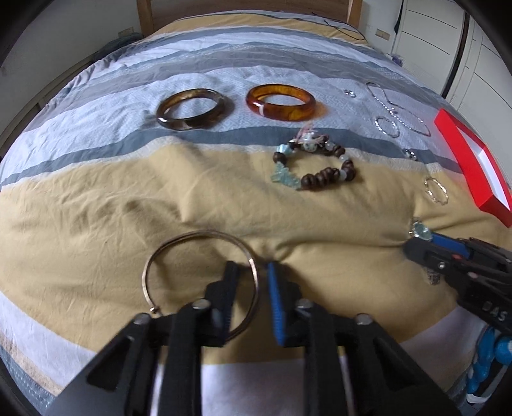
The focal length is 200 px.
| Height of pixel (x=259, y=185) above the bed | 0.0 centimeters |
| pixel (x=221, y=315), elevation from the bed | 1.7 centimeters |
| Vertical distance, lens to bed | 10.2 centimeters |
